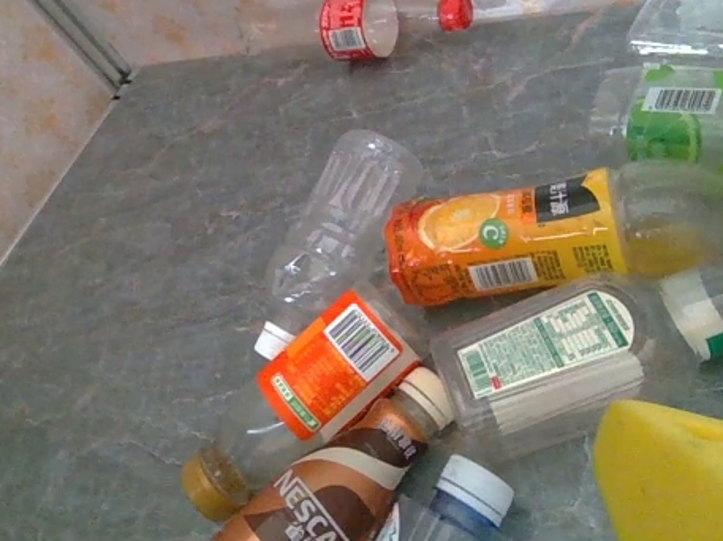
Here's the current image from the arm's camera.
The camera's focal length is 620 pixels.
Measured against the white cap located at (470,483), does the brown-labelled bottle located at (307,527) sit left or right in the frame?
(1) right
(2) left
2
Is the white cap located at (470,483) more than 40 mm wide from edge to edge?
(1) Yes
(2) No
2
